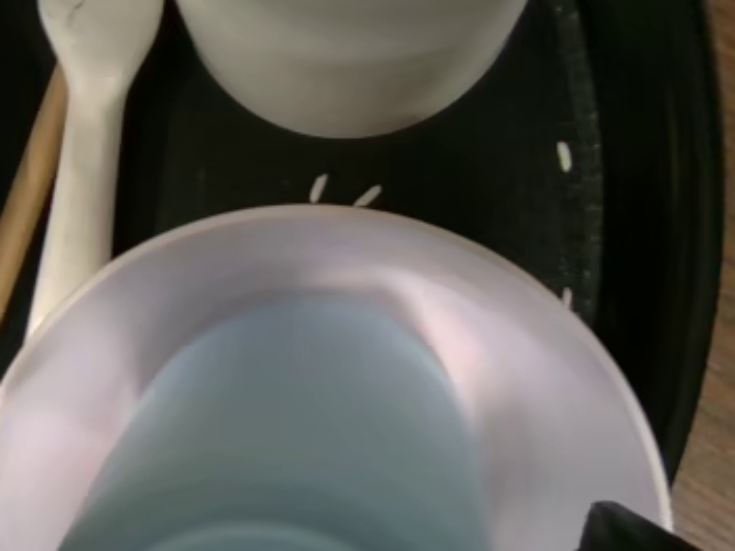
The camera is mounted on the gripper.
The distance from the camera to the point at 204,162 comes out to 15.4 centimetres.
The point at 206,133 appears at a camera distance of 15.3 centimetres.
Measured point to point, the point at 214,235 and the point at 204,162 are 4.7 centimetres apart.
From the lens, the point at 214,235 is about 11.3 centimetres away.
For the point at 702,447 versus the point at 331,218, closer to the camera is the point at 331,218.
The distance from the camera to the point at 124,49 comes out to 14.3 centimetres.
